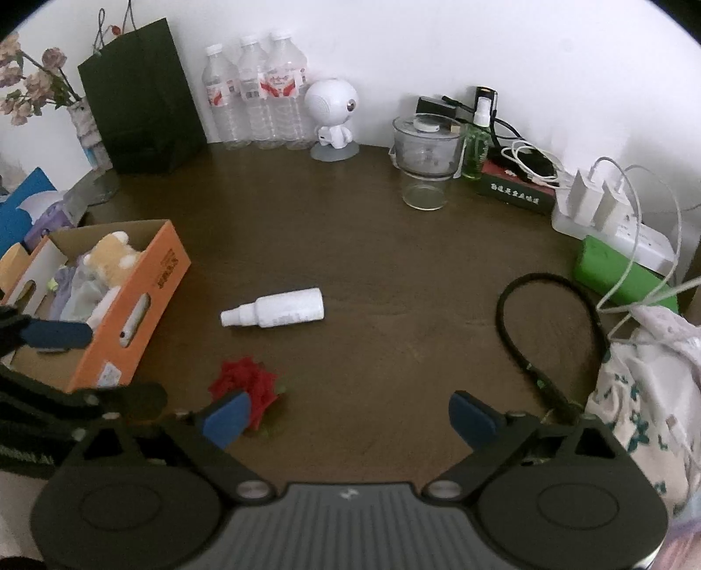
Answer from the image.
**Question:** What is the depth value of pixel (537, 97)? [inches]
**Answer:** Roughly 13.2in.

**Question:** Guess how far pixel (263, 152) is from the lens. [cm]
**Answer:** It's about 53.5cm away.

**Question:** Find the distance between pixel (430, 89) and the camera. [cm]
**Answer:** Estimated at 39.7cm.

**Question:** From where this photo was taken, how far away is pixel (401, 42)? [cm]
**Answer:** I'd say 34.6cm.

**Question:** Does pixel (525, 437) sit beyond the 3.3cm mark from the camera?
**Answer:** yep

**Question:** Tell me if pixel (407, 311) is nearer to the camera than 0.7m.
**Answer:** yep

